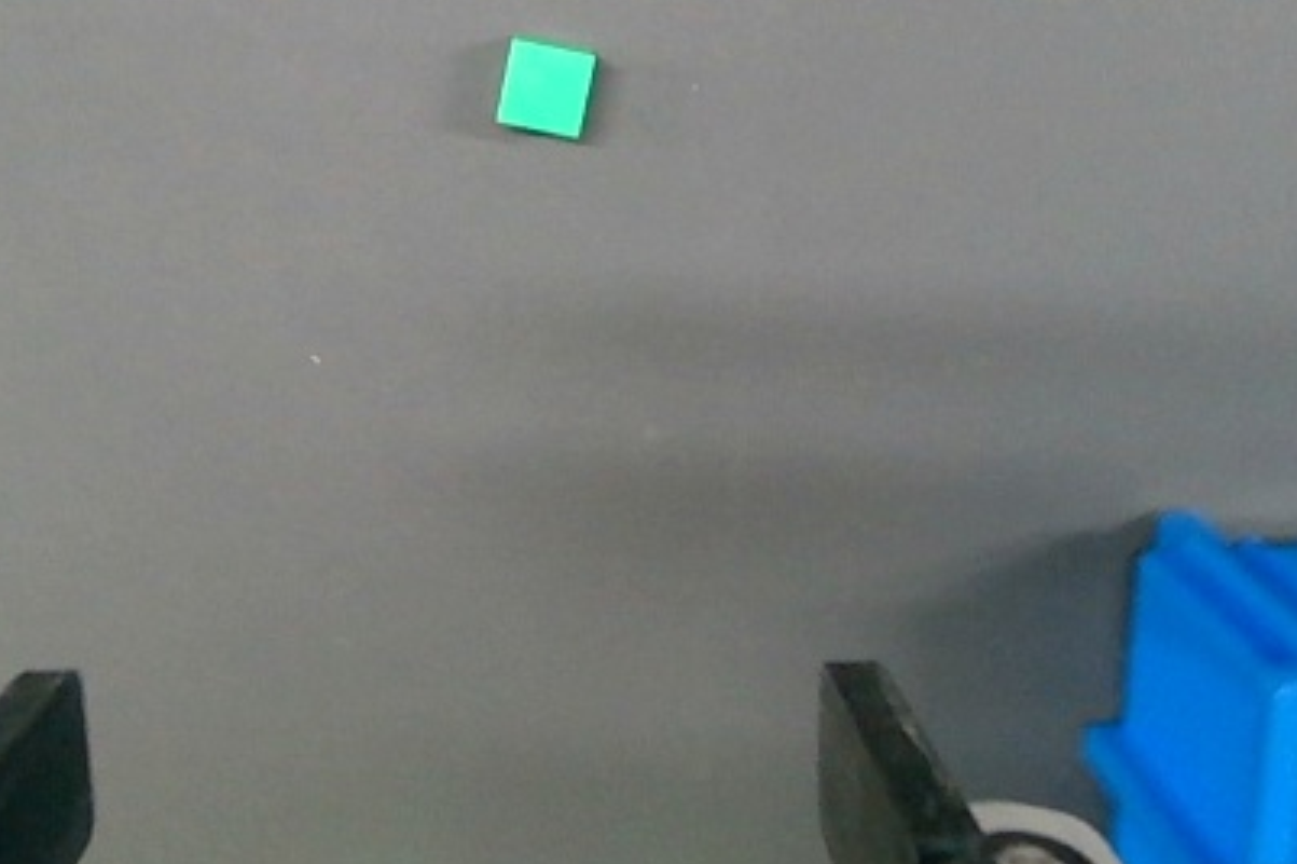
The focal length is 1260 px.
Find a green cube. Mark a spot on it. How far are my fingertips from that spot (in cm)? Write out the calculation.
Where the fingertips would meet: pixel (458, 750), depth ≈ 16.4 cm
Green cube: pixel (548, 92), depth ≈ 52.1 cm
Ahead = object depth − fingertip depth = 52.1 − 16.4 = 35.7 cm
Right of the fingertips ≈ 1.5 cm
Down from the fingertips ≈ -13.8 cm
Total distance = √(ahead² + right² + down²) = √(35.7² + 1.5² + (-13.8)²) = 38.3 cm
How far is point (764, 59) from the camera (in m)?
0.548
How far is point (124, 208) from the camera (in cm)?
56.5
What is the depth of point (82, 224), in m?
0.566
